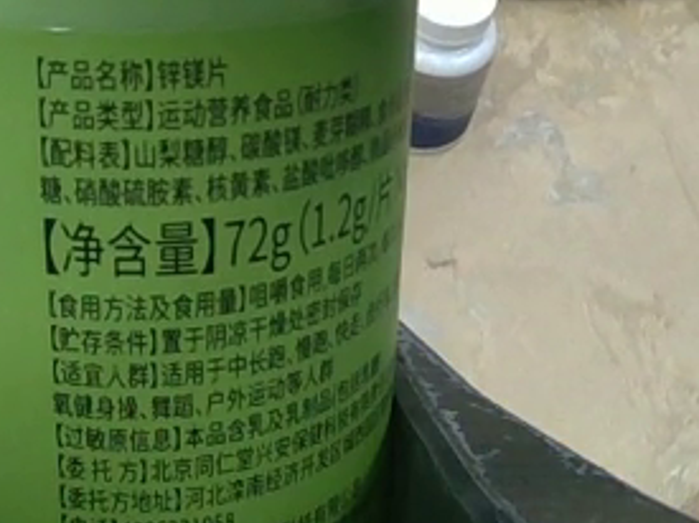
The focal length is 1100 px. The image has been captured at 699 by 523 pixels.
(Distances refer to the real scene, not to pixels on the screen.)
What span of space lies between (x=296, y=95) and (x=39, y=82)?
0.060ft

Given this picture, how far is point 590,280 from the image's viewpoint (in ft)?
1.652

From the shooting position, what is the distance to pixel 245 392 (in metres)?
0.088

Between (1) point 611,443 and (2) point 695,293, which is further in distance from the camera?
(2) point 695,293

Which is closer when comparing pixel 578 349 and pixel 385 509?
pixel 385 509

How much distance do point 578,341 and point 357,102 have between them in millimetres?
417

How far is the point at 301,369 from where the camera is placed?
90 millimetres

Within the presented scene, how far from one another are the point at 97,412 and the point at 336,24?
35mm

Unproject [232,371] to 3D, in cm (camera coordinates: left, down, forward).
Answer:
(0.9, 0.8, 8.6)

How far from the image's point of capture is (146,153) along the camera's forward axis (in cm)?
7.6

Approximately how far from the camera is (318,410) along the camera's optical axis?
94 millimetres

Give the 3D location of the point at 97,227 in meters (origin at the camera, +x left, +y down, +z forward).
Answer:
(0.018, -0.003, 0.078)

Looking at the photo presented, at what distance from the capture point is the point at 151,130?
76mm

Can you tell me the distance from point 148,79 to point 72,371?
0.079 feet

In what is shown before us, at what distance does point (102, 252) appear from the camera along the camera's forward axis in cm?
7.9

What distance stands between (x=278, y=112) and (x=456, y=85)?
40.8 centimetres

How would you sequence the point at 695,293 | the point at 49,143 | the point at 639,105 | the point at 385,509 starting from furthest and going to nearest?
the point at 639,105
the point at 695,293
the point at 385,509
the point at 49,143

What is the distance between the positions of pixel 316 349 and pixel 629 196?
45.7 centimetres

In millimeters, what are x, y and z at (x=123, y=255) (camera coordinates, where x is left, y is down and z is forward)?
(17, -1, 80)

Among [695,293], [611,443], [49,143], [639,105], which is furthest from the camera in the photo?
[639,105]

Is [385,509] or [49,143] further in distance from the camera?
[385,509]

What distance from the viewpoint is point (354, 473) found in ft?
0.333

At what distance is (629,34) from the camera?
575 mm
